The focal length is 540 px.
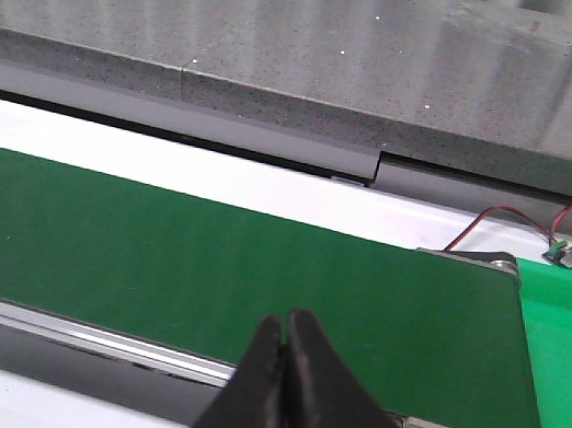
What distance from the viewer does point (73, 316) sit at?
32.6 centimetres

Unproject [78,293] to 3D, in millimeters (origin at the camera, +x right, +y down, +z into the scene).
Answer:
(-131, 50, 341)

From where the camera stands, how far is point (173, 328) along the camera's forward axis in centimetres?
32.8

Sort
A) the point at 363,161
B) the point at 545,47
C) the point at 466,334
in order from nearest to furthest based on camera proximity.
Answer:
the point at 466,334 → the point at 363,161 → the point at 545,47

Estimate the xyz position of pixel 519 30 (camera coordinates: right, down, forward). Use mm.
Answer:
(383, -302, 892)

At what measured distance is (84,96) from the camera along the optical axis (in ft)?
2.059

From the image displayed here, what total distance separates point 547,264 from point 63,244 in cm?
40.5

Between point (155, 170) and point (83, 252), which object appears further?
point (155, 170)

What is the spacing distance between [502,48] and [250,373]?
0.821m

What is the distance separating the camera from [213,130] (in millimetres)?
618

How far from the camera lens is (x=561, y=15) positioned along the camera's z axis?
1.060m

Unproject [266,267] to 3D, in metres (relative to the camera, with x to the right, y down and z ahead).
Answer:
(-0.014, 0.038, 0.383)

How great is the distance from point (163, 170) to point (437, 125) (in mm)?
292

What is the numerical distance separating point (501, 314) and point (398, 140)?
235 mm

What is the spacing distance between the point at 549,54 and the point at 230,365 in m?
0.724

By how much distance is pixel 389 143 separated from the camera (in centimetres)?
56.2

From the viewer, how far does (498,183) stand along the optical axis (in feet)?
1.895

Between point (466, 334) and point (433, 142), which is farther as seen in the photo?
point (433, 142)

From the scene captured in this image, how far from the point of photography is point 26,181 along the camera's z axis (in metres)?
0.429

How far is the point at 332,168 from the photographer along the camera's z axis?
2.019 feet

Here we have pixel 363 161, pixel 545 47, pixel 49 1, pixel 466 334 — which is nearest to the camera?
pixel 466 334

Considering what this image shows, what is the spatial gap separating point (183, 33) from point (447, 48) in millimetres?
364
